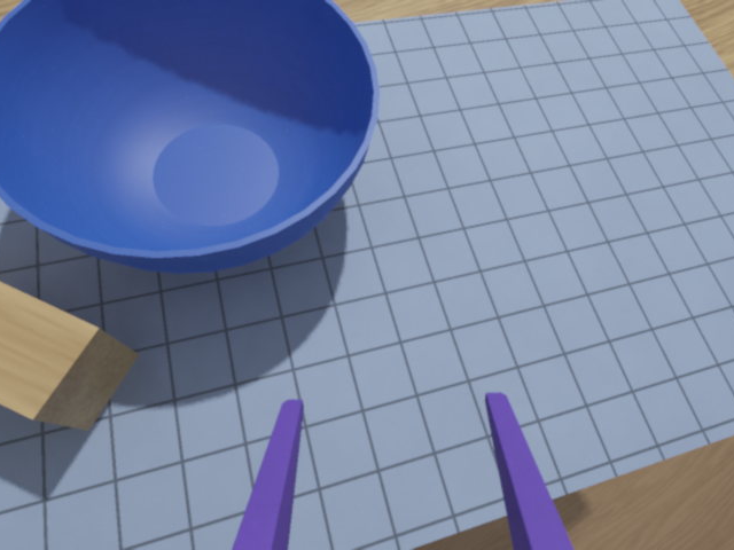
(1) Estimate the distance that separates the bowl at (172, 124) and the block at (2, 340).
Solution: 16.6cm
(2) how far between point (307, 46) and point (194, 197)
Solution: 11.6cm
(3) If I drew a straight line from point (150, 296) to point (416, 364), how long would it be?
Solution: 15.6cm
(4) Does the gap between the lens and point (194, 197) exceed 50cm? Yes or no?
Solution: no
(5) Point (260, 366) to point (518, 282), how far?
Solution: 16.4cm
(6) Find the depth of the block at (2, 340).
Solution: 20.9cm
